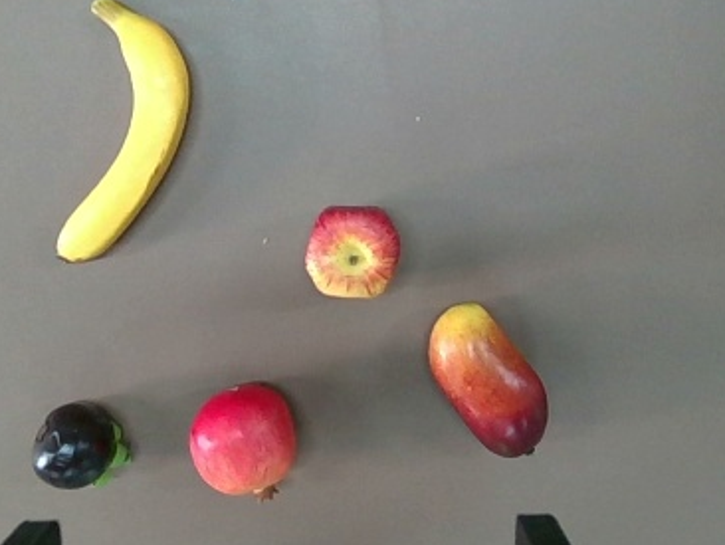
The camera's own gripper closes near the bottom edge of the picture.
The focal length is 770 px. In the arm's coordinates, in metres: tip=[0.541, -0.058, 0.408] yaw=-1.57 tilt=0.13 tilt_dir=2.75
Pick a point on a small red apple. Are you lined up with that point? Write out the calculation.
Small red apple: pixel (351, 254)
Where the gripper would land: (353, 228)
Gap right in the picture ≈ -0.002 m
Gap up in the picture ≈ -0.018 m
Picture right, in the arm's axes = (cos(yaw), sin(yaw)) = (cos(-1.57), sin(-1.57)) = (0.001, -1.000)
Picture up, in the arm's axes = (-sin(yaw), cos(yaw)) = (1.000, 0.001)
Move = gap right × picture right + gap up × picture up = -0.002 × (0.001, -1.000) + (-0.018) × (1.000, 0.001) = (-0.018, 0.002) m
Goal = tip + move = (0.541, -0.058) + (-0.018, 0.002) = (0.523, -0.056) m
Length of the move = √((-0.018)² + 0.002²) = 0.018 m
Lined up (within 0.02 m)? 0.018 < 0.02, so yes
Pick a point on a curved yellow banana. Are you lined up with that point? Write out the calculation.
Curved yellow banana: pixel (105, 215)
Where the gripper would land: (353, 228)
Gap right in the picture ≈ -0.175 m
Gap up in the picture ≈ 0.007 m
Picture right, in the arm's axes = (cos(yaw), sin(yaw)) = (cos(-1.57), sin(-1.57)) = (0.001, -1.000)
Picture up, in the arm's axes = (-sin(yaw), cos(yaw)) = (1.000, 0.001)
Move = gap right × picture right + gap up × picture up = -0.175 × (0.001, -1.000) + 0.007 × (1.000, 0.001) = (0.007, 0.175) m
Goal = tip + move = (0.541, -0.058) + (0.007, 0.175) = (0.548, 0.117) m
Length of the move = √(0.007² + 0.175²) = 0.175 m
Lined up (within 0.02 m)? 0.175 ≥ 0.02, so no
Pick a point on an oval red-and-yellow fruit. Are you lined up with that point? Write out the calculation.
Oval red-and-yellow fruit: pixel (484, 375)
Where the gripper would land: (353, 228)
Gap right in the picture ≈ 0.090 m
Gap up in the picture ≈ -0.108 m
Picture right, in the arm's axes = (cos(yaw), sin(yaw)) = (cos(-1.57), sin(-1.57)) = (0.001, -1.000)
Picture up, in the arm's axes = (-sin(yaw), cos(yaw)) = (1.000, 0.001)
Move = gap right × picture right + gap up × picture up = 0.090 × (0.001, -1.000) + (-0.108) × (1.000, 0.001) = (-0.108, -0.090) m
Goal = tip + move = (0.541, -0.058) + (-0.108, -0.090) = (0.433, -0.148) m
Length of the move = √((-0.108)² + (-0.090)²) = 0.141 m
Lined up (within 0.02 m)? 0.141 ≥ 0.02, so no
